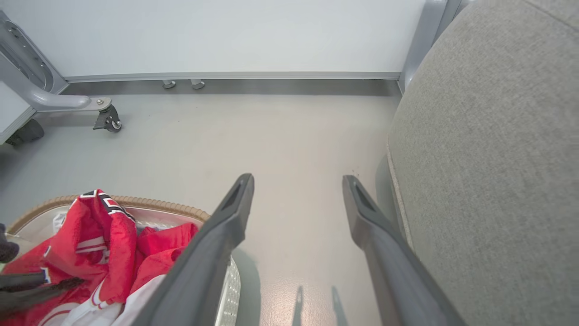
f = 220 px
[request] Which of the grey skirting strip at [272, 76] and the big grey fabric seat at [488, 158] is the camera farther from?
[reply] the grey skirting strip
